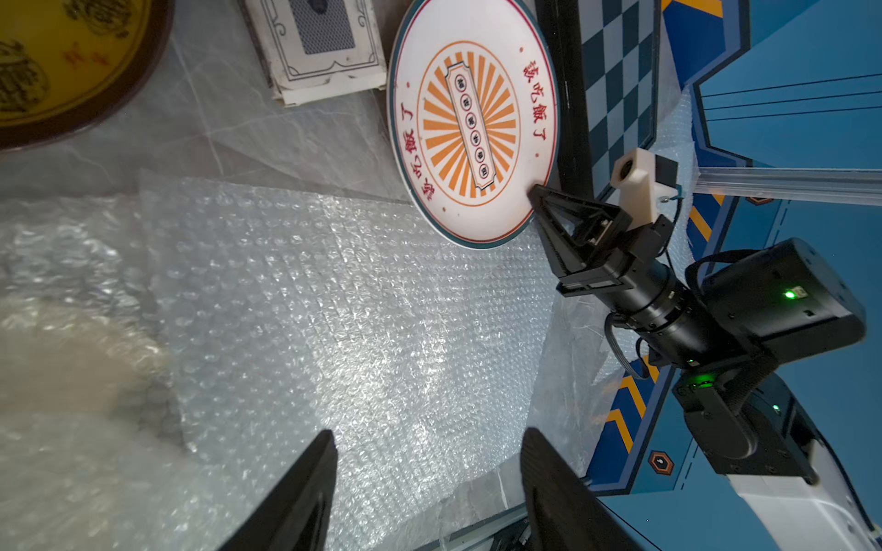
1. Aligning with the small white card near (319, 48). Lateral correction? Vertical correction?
left by 0.056 metres, up by 0.111 metres
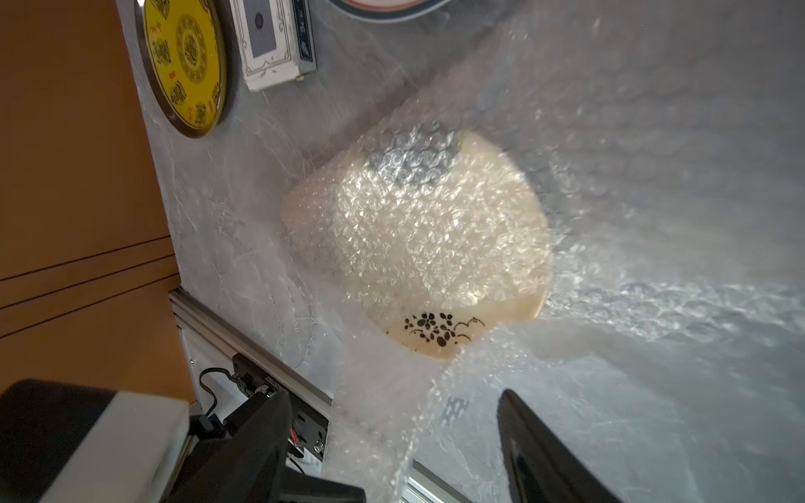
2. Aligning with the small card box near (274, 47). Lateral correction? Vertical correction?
left by 0.091 metres, up by 0.117 metres
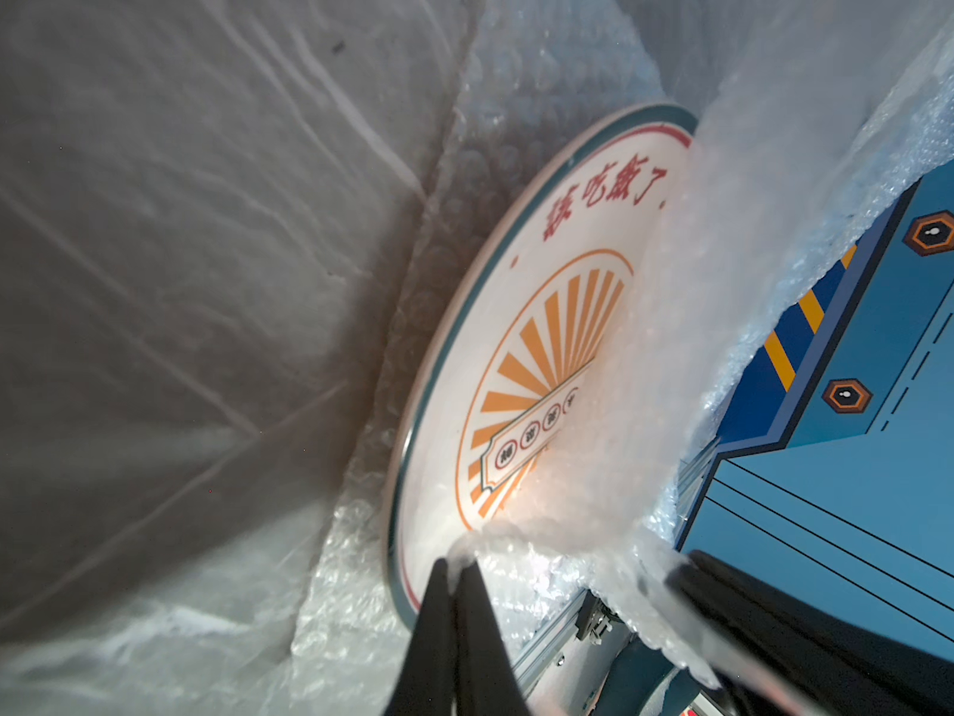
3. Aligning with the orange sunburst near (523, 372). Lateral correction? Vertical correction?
right by 0.021 metres, up by 0.023 metres
